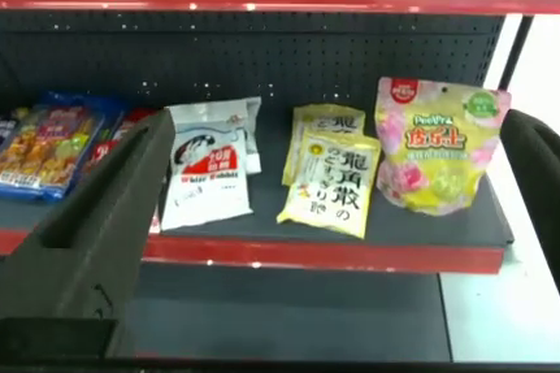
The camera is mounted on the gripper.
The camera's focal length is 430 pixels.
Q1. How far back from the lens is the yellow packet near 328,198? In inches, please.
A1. 25.8 in.

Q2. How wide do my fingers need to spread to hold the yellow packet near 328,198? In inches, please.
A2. 4.7 in.

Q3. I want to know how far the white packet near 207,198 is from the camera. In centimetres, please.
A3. 65.9 cm.

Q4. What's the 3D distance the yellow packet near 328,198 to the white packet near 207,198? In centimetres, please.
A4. 18.6 cm.

